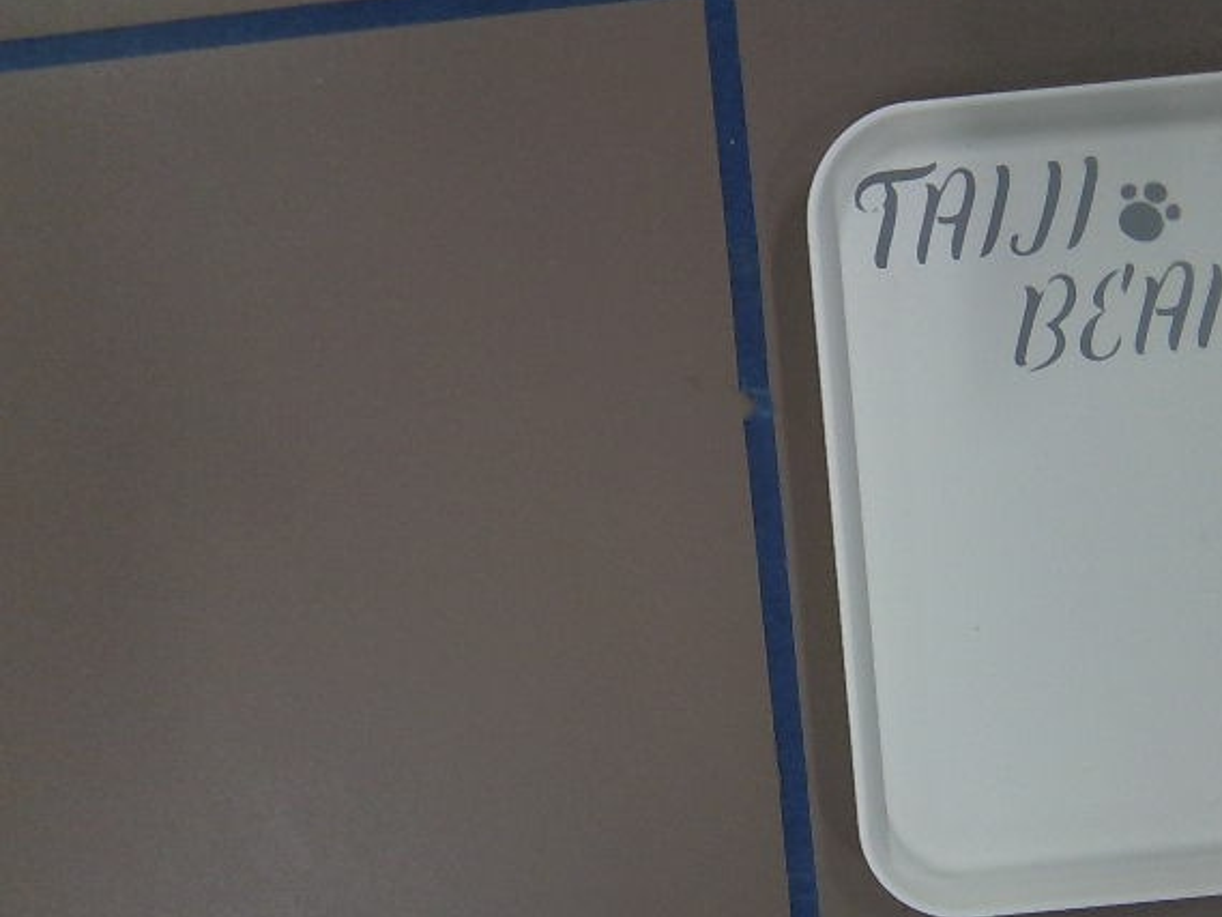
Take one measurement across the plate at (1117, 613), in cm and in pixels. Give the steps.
Real span ≈ 26.9 cm
Edge pixels: (1085, 87), (1155, 900)
Span in the image = √((1155 - 1085)² + (900 - 87)²) = 816 px
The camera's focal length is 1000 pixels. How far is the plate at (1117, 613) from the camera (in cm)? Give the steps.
Distance = focal length × real span / span in the image = 1000 × 26.9 / 816 = 33.0 cm
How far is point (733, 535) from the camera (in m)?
0.34
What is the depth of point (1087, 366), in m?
0.33
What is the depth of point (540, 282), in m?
0.33
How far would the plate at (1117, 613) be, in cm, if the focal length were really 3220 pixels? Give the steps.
Distance = focal length × real span / span in the image = 3220 × 26.9 / 816 = 106.1 cm
